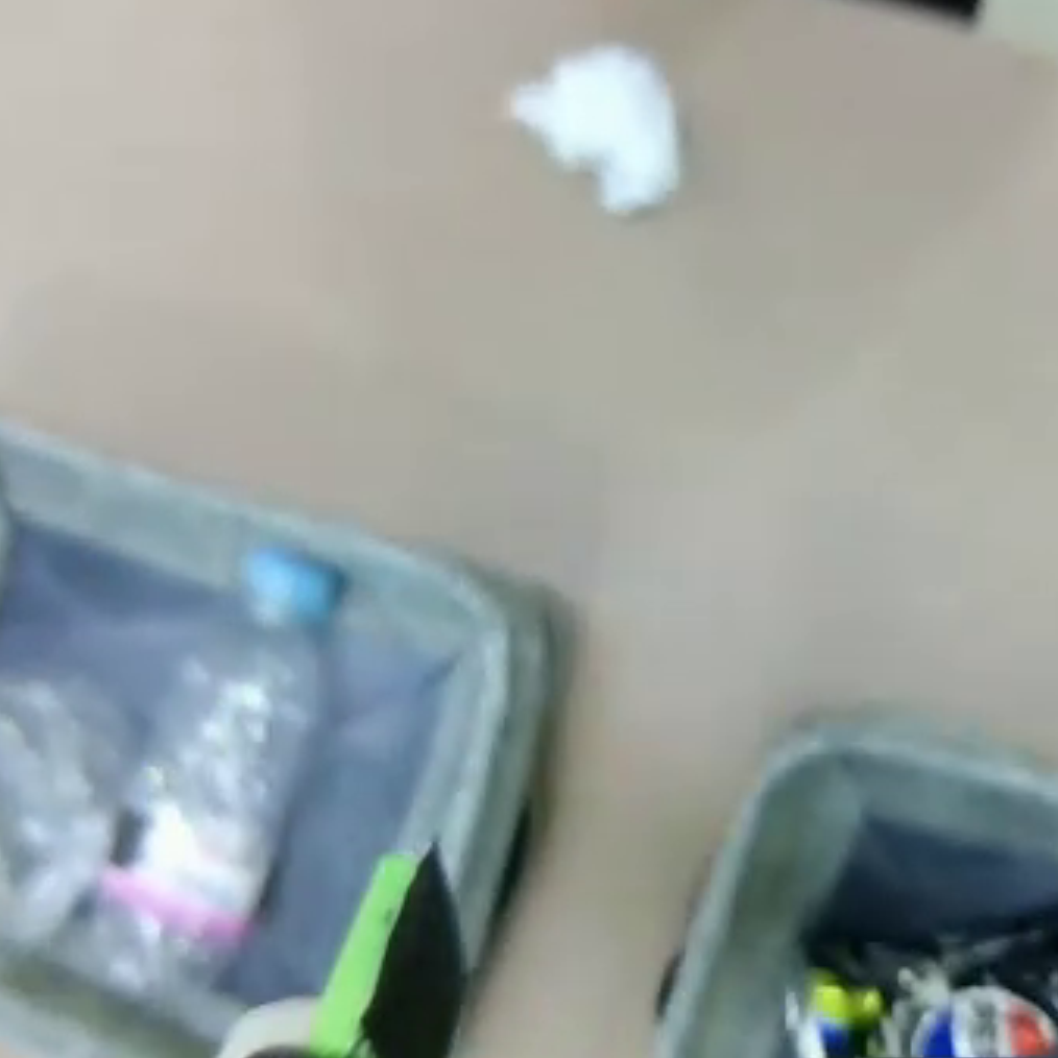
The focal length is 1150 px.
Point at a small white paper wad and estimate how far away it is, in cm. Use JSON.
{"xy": [599, 120], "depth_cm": 40.9}
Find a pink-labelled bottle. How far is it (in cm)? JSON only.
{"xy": [208, 793], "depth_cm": 37.3}
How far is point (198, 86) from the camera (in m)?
0.459
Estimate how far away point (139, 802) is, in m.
0.371
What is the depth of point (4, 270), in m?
0.457
